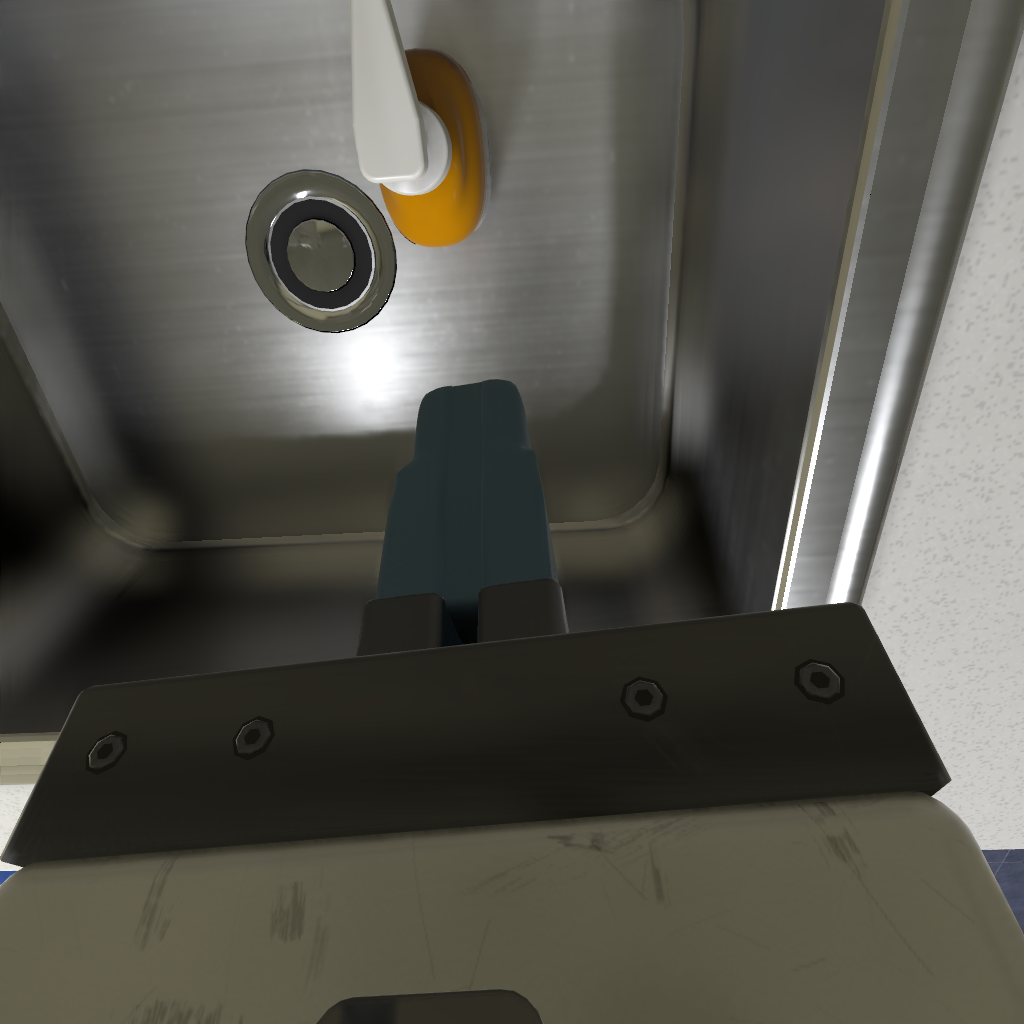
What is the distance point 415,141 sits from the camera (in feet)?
0.615

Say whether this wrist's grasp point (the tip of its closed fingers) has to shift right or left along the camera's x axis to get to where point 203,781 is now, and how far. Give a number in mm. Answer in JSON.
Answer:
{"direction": "left", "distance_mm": 27}

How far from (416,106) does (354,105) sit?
19 millimetres

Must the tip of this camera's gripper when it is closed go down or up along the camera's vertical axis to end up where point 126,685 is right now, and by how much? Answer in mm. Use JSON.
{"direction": "down", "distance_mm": 35}

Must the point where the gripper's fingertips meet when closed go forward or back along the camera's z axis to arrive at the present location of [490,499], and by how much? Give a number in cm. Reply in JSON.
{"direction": "back", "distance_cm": 3.8}

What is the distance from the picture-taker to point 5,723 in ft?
1.083

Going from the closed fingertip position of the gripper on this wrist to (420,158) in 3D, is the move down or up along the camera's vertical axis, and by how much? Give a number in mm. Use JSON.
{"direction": "up", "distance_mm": 101}

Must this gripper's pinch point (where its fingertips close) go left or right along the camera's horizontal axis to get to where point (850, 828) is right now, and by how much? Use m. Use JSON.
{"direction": "right", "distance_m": 0.035}

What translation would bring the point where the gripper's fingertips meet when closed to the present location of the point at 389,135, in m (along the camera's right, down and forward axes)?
(-0.033, -0.107, 0.056)

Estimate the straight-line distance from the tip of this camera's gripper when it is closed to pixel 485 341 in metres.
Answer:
0.269

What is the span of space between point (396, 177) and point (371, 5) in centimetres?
4.4

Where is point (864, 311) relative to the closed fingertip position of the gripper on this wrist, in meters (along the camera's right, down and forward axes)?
(0.128, -0.056, 0.073)

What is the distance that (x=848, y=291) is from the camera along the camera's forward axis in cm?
20.0

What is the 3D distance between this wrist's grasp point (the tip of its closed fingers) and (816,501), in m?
0.171

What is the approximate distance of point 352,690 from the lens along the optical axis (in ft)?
0.221

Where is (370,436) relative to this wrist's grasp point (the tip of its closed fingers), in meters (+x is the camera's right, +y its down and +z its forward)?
(-0.094, -0.040, 0.284)

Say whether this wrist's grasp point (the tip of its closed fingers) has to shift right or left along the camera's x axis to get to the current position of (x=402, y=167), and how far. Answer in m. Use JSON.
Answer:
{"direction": "left", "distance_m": 0.030}

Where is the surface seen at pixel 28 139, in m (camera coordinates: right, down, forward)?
(-0.273, -0.210, 0.330)

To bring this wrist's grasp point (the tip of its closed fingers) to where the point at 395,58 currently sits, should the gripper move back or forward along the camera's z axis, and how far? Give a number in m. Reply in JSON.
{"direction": "forward", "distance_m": 0.046}

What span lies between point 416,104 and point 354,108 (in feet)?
0.064
